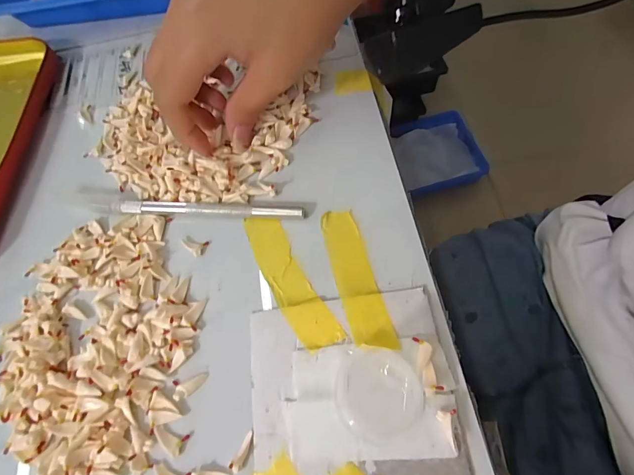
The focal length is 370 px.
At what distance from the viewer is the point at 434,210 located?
102.9cm

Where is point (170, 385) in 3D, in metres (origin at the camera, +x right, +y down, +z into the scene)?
(-0.071, 0.072, 0.180)

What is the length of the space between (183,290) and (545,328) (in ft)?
0.970

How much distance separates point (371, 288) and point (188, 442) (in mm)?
111

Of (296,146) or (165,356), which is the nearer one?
(165,356)

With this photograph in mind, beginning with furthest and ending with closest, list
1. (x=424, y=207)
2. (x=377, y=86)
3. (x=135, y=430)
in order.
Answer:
(x=424, y=207) > (x=377, y=86) > (x=135, y=430)

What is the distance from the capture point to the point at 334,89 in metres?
0.250

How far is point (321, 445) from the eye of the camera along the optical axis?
15.8 centimetres

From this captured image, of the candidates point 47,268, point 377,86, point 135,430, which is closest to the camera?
point 135,430

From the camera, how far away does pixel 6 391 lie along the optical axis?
0.185 m

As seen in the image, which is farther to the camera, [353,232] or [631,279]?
[631,279]

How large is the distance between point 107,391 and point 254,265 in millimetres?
92

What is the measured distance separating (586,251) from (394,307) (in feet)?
0.754

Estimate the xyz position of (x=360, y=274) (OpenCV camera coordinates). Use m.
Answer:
(0.023, 0.019, 0.193)

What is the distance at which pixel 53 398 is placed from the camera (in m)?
0.179

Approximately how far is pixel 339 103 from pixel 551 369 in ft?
0.881

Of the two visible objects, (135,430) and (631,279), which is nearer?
(135,430)

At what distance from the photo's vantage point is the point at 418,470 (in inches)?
6.04

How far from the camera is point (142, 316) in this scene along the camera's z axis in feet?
0.638

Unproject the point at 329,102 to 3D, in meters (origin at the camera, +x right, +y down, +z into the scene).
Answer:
(0.009, -0.091, 0.245)

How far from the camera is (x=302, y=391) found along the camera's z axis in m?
0.169

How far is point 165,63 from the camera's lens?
17.5 cm

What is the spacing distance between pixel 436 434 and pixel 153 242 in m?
0.175
